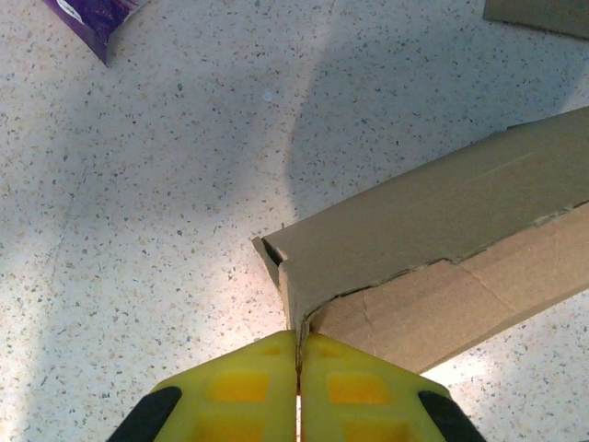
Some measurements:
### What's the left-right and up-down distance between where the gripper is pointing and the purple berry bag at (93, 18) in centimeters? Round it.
To line the gripper up with the purple berry bag, it should move 14 centimetres left and 8 centimetres up.

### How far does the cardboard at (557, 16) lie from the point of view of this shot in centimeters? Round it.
From the viewpoint of this photo, the cardboard at (557, 16) is 27 centimetres away.

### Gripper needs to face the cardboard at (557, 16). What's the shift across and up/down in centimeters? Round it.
Pointing the fingers straight at the cardboard at (557, 16) calls for a shift of 19 centimetres right and 9 centimetres up.

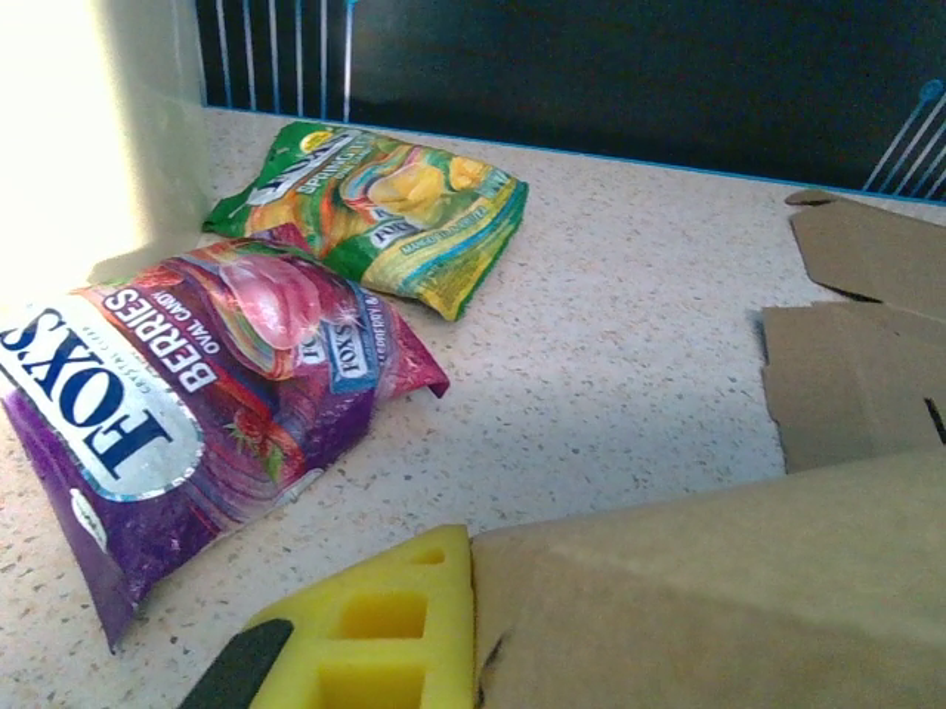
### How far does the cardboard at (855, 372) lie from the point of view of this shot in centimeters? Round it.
From the viewpoint of this photo, the cardboard at (855, 372) is 29 centimetres away.

